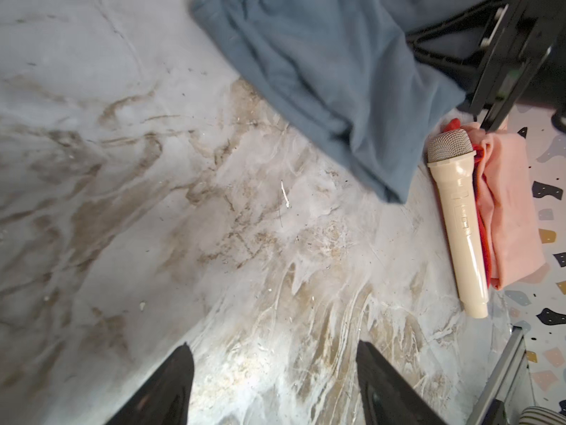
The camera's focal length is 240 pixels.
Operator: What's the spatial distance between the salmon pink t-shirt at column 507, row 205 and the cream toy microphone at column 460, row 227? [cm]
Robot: 9.3 centimeters
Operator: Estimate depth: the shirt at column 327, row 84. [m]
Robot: 0.184 meters
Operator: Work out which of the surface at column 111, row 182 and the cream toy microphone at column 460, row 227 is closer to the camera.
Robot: the surface at column 111, row 182
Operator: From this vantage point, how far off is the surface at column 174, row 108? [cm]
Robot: 13.7 centimeters
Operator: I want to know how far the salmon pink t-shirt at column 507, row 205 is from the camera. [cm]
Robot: 33.5 centimeters
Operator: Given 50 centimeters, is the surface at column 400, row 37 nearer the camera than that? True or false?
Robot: true
